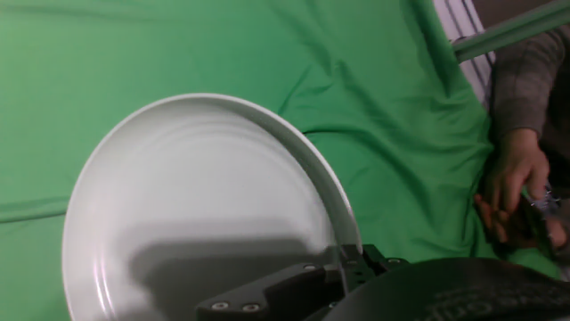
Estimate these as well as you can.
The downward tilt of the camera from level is 62°.
